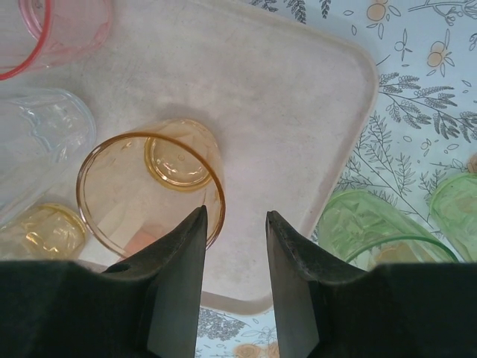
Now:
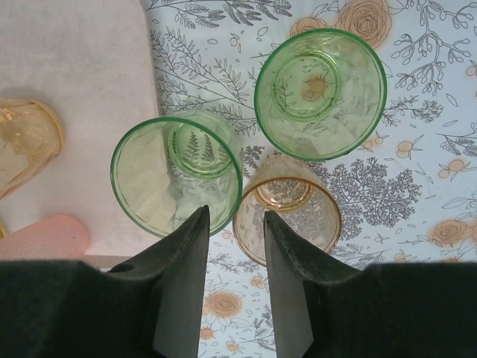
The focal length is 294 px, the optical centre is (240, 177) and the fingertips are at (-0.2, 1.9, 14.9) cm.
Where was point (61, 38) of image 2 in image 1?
[269, 81]
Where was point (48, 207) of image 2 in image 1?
[157, 226]
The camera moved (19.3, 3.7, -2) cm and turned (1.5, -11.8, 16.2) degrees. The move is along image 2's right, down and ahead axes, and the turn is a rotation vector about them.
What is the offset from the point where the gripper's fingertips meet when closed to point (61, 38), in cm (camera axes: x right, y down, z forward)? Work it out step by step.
Match in image 1: (269, 81)
Lens distortion: small
Without the rotation = (269, 81) rotated by (-1.5, 11.8, -16.2) degrees = (303, 73)
Parallax in x = 303 - 61 = 242 px
Pixels from centre = 303 - 240 = 63 px
Depth = (focal length * move right - pixels from centre * move ahead) / parallax = (294 * 19.3 - 63 * (-2)) / 242 = (5674.2 - (-126)) / 242 = 5800.2 / 242 = 24.0 cm
Right of the camera ≈ -14.8 cm
Down from the camera ≈ -11.5 cm
From the fingertips = (right, down, depth) - fingertips = (-14.8, -11.5, 24.0) - (-0.2, 1.9, 14.9) = (-14.6, -13.4, 9.1) cm
Would closing now pinch that exact spot? no
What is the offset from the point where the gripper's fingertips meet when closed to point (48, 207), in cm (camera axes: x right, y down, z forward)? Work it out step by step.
Match in image 1: (157, 226)
Lens distortion: small
Without the rotation = (157, 226) rotated by (-1.5, 11.8, -16.2) degrees = (236, 245)
Parallax in x = 236 - 48 = 188 px
Pixels from centre = 236 - 240 = -4 px
Depth = (focal length * move right - pixels from centre * move ahead) / parallax = (294 * 19.3 - (-4) * (-2)) / 188 = (5674.2 - 8) / 188 = 5666.2 / 188 = 30.1 cm
Right of the camera = (x - centre x) * depth / focal length = (48 - 240) * 30.1 / 294 = -19.7 cm
Down from the camera = (y - centre y) * depth / focal length = (207 - 177) * 30.1 / 294 = 3.1 cm
From the fingertips = (right, down, depth) - fingertips = (-19.7, 3.1, 30.1) - (-0.2, 1.9, 14.9) = (-19.5, 1.2, 15.2) cm
Would closing now pinch that exact spot? no
